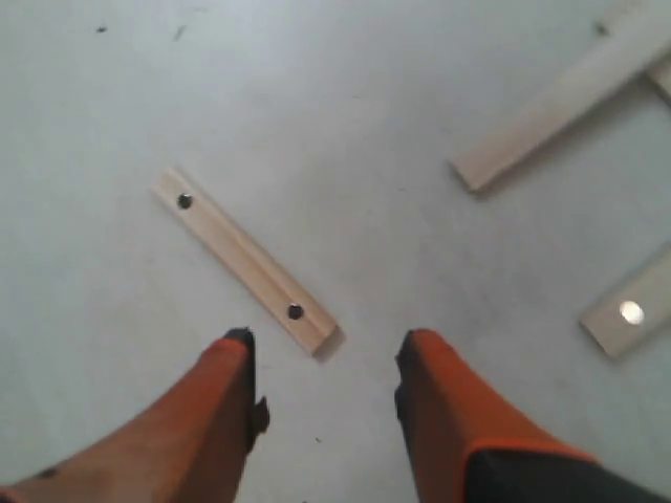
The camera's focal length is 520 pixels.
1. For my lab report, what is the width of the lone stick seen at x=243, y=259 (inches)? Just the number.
0.7
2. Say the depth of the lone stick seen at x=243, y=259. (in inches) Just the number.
9.5
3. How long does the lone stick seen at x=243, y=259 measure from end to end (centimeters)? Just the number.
11.7
